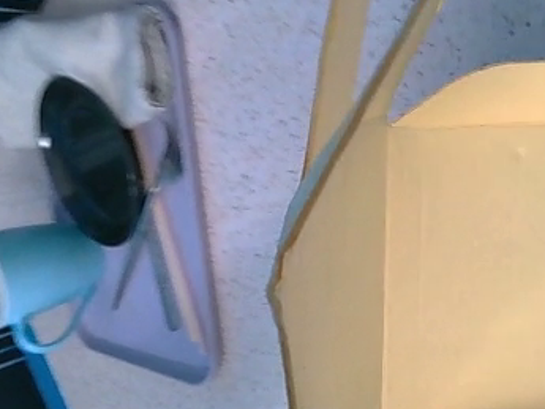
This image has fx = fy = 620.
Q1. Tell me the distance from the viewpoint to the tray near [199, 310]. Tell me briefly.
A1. It's 49.5 cm away.

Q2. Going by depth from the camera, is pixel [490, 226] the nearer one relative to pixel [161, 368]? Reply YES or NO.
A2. YES.

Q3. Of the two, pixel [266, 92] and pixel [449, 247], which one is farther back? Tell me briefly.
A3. Pixel [266, 92] is the more distant one.

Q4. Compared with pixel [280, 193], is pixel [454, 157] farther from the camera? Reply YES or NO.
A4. NO.

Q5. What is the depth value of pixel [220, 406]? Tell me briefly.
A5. It's 51.2 cm away.

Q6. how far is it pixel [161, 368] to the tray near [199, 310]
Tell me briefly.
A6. They're about 9.2 cm apart.

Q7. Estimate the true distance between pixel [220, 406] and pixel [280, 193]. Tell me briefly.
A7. Somewhere around 20.4 cm.

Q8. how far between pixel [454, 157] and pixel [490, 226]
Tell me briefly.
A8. Just about 3.2 cm.

